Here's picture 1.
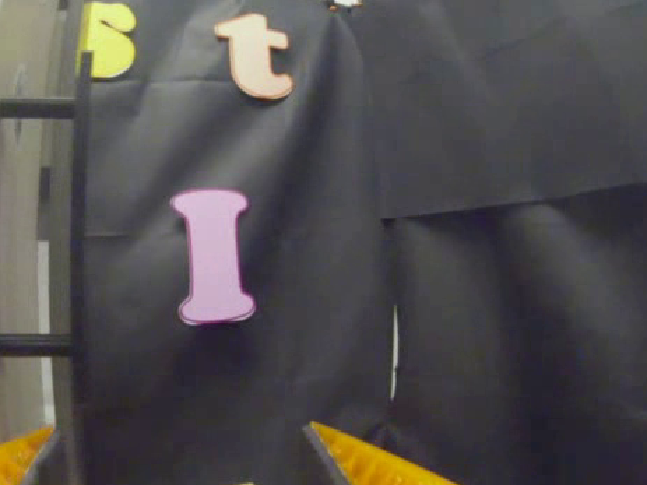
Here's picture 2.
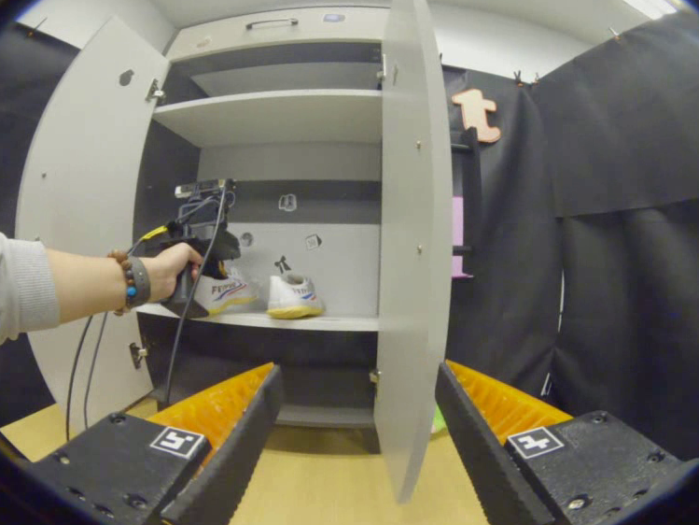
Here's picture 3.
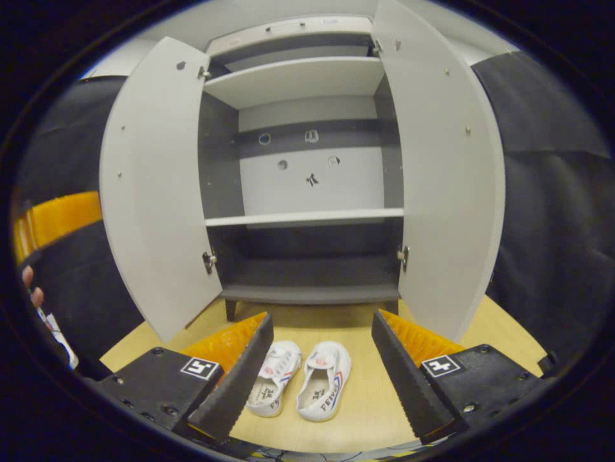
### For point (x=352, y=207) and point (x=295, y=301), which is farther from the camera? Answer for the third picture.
Point (x=352, y=207)

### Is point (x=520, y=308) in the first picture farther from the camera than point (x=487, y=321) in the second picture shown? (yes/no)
No

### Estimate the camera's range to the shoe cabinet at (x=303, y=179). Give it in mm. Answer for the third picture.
671 millimeters

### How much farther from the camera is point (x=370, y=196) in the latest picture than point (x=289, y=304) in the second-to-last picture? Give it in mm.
180 millimeters

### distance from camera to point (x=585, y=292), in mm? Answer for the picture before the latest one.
804 millimeters

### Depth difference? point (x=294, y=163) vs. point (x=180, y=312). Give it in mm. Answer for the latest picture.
341 millimeters

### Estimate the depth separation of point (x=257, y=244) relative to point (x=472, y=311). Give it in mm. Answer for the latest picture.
581 millimeters

